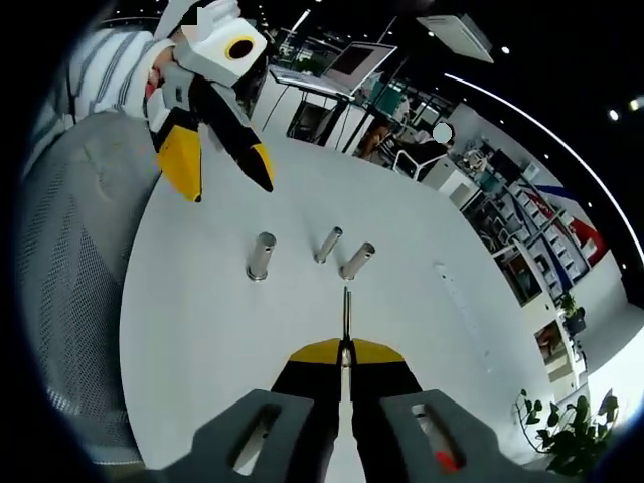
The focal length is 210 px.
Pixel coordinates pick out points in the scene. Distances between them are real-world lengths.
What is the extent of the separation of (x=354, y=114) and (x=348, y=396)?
2.16 metres

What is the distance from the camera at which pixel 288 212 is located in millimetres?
351

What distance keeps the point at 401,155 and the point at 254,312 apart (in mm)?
2330

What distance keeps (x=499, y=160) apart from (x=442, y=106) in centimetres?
293.8

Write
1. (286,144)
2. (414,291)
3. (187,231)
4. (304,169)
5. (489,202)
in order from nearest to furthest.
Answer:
(187,231), (414,291), (304,169), (286,144), (489,202)

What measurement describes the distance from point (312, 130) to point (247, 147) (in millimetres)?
2563

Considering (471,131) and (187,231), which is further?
(471,131)

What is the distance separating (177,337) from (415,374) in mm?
303

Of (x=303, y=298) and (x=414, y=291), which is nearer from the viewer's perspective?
(x=303, y=298)

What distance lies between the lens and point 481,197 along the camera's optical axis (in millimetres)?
4210

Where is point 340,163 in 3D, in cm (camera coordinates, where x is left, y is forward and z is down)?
(-1.5, 59.0, -24.4)

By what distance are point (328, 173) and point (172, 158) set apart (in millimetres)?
456

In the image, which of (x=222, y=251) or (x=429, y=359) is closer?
(x=222, y=251)

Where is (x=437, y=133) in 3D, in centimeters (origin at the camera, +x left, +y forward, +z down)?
(-122.9, 211.1, -137.6)

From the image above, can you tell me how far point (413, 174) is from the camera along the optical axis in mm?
2192

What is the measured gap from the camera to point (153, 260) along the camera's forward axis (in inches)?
7.35

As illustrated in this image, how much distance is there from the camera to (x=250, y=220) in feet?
0.98

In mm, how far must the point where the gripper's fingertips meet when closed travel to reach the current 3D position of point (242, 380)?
123

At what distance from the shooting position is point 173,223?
229mm

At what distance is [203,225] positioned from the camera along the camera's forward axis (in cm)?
25.4

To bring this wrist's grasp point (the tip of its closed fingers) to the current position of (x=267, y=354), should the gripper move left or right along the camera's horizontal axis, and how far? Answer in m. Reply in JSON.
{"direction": "left", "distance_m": 0.075}

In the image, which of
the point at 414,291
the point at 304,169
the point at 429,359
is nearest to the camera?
the point at 429,359

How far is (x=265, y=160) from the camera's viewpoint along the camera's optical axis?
17.8 cm

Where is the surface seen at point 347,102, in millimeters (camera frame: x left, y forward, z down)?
(-38, 566, -460)

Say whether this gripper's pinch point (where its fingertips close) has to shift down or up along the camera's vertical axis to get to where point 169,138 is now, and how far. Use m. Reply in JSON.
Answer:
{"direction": "up", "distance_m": 0.123}

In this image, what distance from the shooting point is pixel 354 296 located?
0.30 metres

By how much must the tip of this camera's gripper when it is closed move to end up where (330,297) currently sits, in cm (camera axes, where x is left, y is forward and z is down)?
(1.1, 15.6, 0.6)
